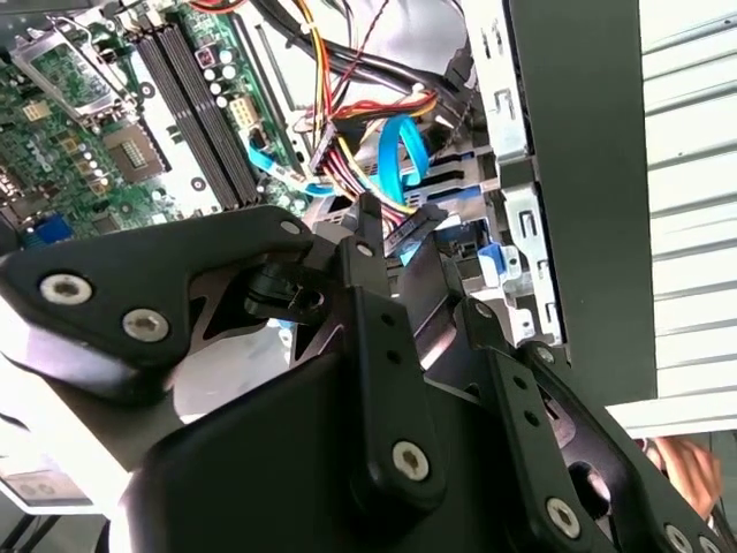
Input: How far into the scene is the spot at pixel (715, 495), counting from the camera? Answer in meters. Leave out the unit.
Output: 0.625
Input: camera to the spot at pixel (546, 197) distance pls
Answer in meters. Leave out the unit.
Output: 0.171
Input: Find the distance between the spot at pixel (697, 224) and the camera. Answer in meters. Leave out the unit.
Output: 0.349
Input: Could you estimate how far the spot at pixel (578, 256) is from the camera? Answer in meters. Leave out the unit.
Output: 0.182
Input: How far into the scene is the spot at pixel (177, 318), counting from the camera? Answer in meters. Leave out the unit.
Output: 0.072
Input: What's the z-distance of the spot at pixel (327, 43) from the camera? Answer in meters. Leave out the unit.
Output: 0.266
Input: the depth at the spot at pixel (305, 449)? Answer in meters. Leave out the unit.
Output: 0.067
